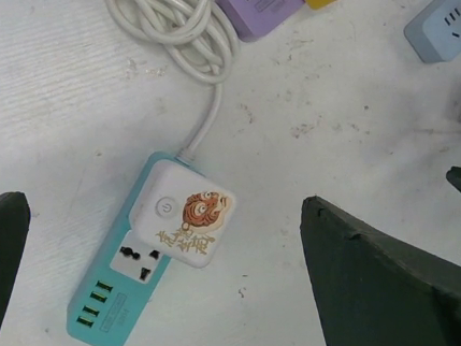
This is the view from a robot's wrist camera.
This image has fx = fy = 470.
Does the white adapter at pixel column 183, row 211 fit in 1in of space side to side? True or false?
false
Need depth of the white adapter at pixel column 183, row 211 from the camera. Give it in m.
0.302m
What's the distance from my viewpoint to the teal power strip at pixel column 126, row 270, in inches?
14.2in
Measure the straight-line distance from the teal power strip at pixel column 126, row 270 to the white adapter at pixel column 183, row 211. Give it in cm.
9.1cm
